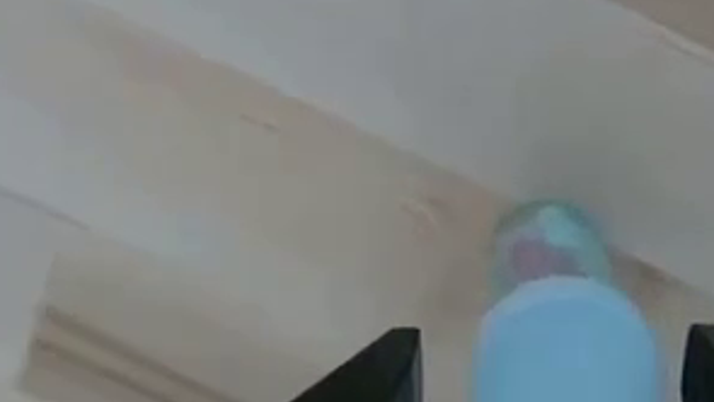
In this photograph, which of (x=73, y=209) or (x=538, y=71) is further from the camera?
(x=73, y=209)

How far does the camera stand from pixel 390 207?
163mm

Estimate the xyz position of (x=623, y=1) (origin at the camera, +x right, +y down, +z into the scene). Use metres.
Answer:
(0.051, -0.039, 0.146)

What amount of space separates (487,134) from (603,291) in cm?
6.3

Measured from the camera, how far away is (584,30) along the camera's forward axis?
148 millimetres

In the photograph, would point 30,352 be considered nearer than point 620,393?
No

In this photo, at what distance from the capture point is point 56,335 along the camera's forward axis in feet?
0.602

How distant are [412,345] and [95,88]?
101 mm

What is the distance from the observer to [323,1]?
0.157 m

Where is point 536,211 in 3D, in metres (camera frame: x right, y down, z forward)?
(0.036, 0.002, 0.154)

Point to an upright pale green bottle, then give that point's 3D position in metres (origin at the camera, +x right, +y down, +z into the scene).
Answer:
(562, 364), at (0.027, 0.022, 0.100)

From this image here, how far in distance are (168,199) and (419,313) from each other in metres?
0.058

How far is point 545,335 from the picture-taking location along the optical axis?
3.91 inches

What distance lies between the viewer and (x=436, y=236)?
0.163 m

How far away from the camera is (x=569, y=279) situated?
101 millimetres

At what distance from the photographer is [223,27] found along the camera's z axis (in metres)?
0.161

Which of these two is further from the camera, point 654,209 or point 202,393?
point 202,393
